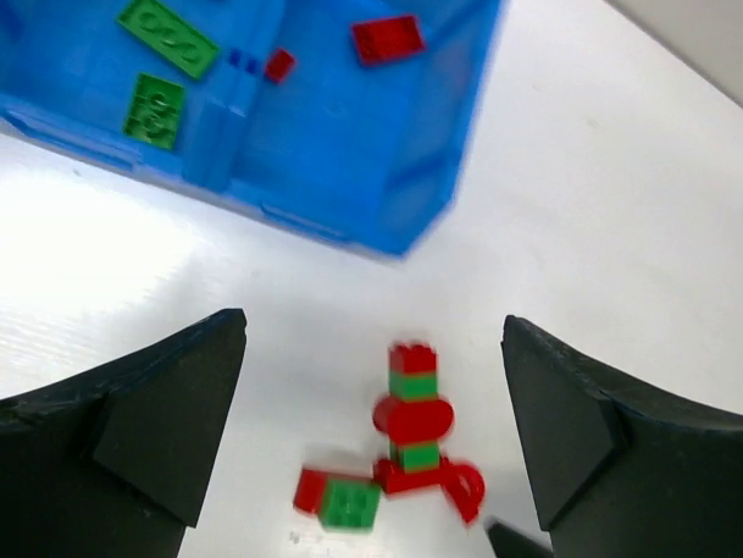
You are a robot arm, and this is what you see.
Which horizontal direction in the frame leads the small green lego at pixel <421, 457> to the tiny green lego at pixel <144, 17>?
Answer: left
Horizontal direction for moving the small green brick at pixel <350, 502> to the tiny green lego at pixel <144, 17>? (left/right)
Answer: left
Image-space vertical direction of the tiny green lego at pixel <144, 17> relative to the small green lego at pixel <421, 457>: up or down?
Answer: up
